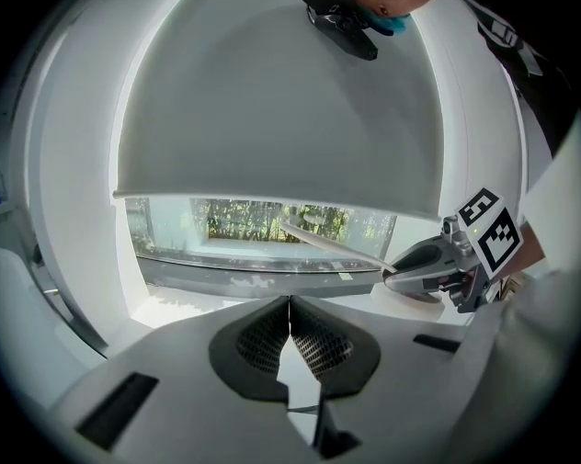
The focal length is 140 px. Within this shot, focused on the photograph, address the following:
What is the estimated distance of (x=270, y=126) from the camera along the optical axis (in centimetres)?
18.4

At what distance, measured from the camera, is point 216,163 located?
19.4 centimetres

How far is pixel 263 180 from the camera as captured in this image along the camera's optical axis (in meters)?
0.213

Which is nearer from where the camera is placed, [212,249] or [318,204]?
[318,204]

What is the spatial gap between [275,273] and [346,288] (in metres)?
0.239

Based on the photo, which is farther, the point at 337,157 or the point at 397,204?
the point at 397,204

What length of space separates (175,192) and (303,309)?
0.271 m

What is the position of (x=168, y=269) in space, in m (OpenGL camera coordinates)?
(-0.420, -0.132, -0.381)

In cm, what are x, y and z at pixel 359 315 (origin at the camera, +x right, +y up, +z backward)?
(4.0, -4.8, -6.8)

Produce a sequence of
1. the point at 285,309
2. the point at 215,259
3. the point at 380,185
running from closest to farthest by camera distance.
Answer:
the point at 285,309 → the point at 380,185 → the point at 215,259

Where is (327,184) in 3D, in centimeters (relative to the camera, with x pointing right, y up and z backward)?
(6.3, 8.2, -22.5)

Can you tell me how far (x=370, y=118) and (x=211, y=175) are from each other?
0.294 metres

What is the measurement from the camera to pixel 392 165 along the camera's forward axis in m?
0.220

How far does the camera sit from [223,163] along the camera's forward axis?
7.71 inches

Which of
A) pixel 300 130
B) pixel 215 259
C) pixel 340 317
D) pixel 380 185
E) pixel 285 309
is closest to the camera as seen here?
pixel 340 317

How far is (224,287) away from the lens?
373 mm

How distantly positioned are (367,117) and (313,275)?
0.450 metres

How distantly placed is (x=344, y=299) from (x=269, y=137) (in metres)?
0.480

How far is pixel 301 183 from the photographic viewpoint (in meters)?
0.221

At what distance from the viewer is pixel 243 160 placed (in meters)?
0.198

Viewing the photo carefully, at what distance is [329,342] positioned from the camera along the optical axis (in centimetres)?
6.4

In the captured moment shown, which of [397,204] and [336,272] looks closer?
[397,204]

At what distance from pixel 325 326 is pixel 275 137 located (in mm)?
240
